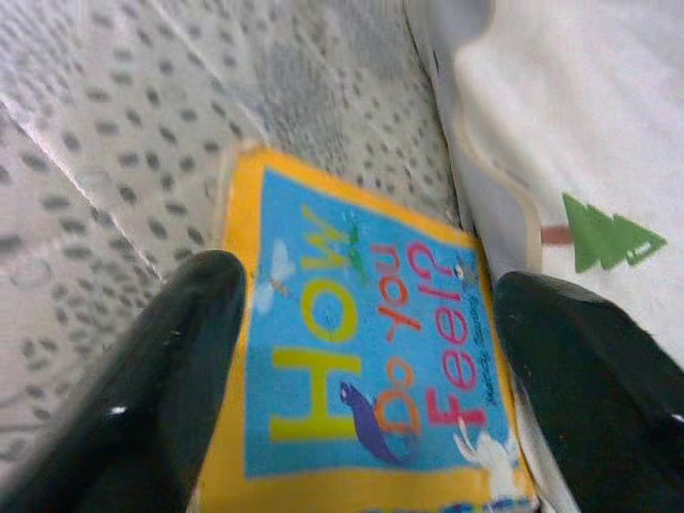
**Check whether the distance from the camera to the spot at pixel (150, 210) is below 400 mm.
Options: No | Yes**
Yes

**Work out how far the spot at pixel (323, 50) is from the spot at pixel (648, 62).
Options: 201 mm | 83 mm | 53 mm | 129 mm**
201 mm

**Which sits further from the lens, the spot at pixel (44, 157) or the spot at pixel (419, 361)?
Options: the spot at pixel (419, 361) | the spot at pixel (44, 157)**
the spot at pixel (419, 361)

**What's the depth of the spot at pixel (583, 19) in this frame?
Options: 177 mm | 272 mm | 114 mm | 74 mm**
272 mm

